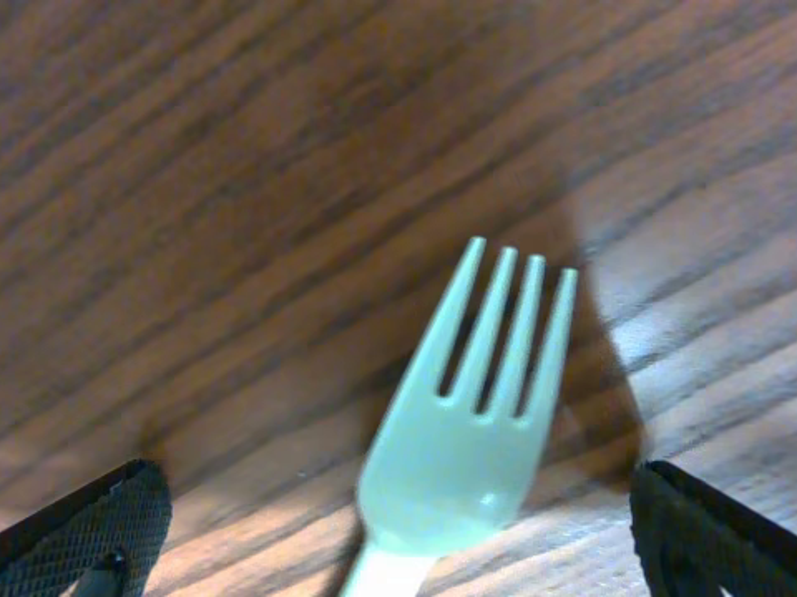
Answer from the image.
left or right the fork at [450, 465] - right
